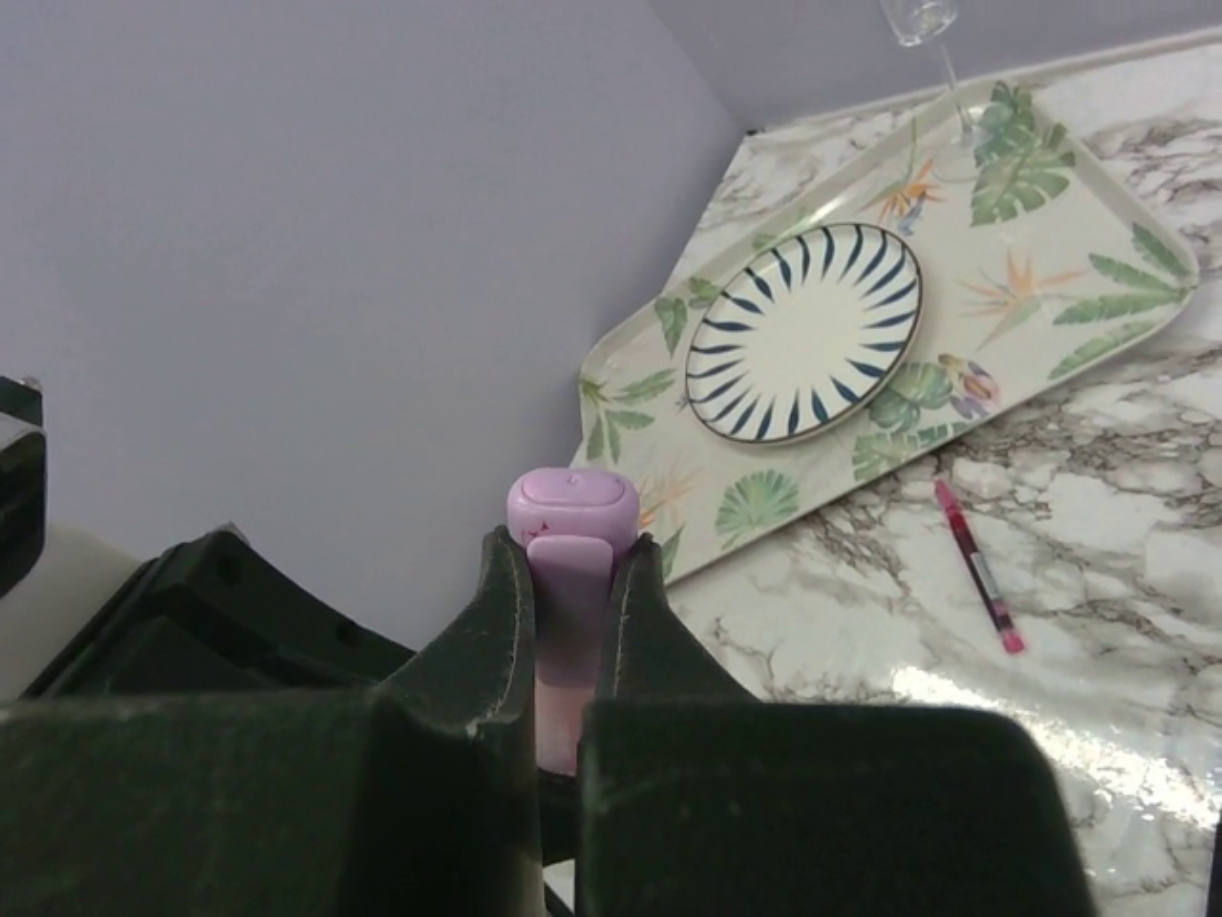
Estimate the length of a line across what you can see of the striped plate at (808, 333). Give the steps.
Physical size ≈ 20.1 cm
Edges: (712, 428), (901, 239)
Apparent size = √((901 - 712)² + (428 - 239)²) = 267 px
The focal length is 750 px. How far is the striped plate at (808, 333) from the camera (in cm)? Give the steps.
Depth = focal length · physical size / apparent size = 750 · 20.1 / 267 = 56.5 cm
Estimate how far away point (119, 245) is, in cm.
50.6
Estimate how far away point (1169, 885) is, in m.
0.319
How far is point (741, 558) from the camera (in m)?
0.548
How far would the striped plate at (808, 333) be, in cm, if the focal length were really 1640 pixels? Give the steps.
Depth = focal length · physical size / apparent size = 1640 · 20.1 / 267 = 123.5 cm
